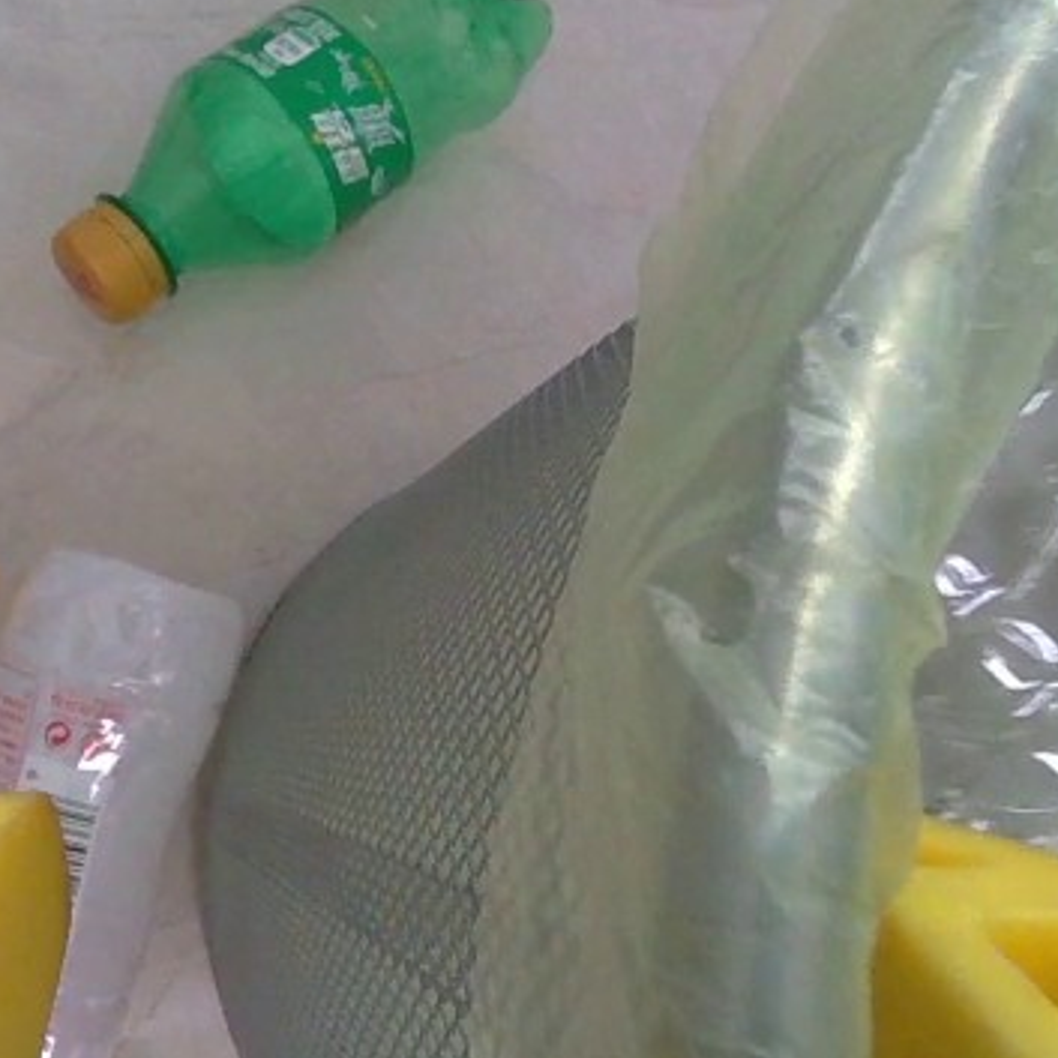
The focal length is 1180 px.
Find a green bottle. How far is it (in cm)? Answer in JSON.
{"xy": [283, 136], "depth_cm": 30.5}
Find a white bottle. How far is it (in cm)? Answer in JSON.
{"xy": [109, 675], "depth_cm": 26.7}
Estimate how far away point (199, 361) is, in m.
0.345
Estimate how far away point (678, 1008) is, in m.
0.062
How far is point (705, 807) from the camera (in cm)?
6.4
